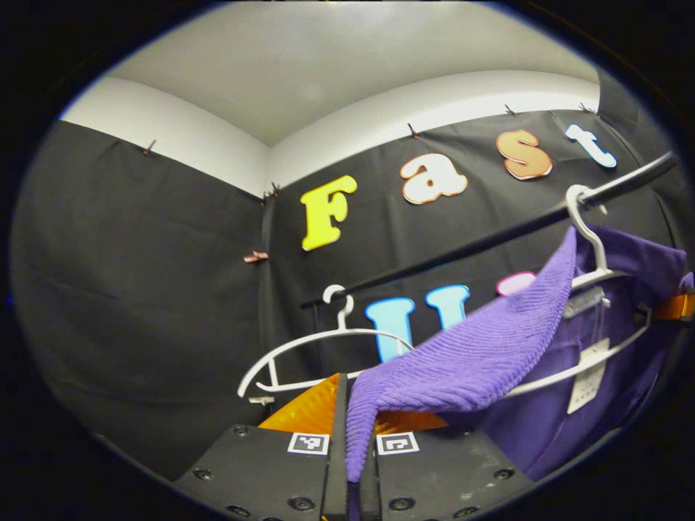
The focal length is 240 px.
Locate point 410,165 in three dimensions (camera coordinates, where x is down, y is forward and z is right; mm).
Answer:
(-438, 839, 250)

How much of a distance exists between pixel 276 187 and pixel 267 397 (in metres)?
1.26

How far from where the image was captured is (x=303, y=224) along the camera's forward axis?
1.03m

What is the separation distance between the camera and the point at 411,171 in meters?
0.83

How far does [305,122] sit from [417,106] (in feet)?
3.79

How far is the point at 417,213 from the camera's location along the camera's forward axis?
75.9 centimetres

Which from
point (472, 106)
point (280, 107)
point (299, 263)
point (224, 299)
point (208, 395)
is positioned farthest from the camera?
point (280, 107)

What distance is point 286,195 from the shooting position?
1199 millimetres

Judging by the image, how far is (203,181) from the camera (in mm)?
942

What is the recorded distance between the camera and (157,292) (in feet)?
1.94

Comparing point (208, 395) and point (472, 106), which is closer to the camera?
point (208, 395)

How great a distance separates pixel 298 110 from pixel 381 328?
2323 mm

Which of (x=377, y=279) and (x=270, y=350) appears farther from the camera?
(x=270, y=350)

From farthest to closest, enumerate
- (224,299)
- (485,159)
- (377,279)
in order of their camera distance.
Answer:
(224,299) > (485,159) > (377,279)

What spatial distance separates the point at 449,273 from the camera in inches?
25.23

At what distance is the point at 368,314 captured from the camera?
731mm

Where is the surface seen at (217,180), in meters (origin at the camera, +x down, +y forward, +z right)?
(-0.490, 1.036, -0.697)

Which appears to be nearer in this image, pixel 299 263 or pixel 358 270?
pixel 358 270

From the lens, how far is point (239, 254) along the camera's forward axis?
1004mm

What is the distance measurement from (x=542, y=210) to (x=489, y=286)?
1.127 feet

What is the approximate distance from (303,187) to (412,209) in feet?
2.05

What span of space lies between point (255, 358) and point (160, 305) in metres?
0.46

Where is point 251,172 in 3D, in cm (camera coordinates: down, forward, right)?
(-85.7, 173.4, -82.2)
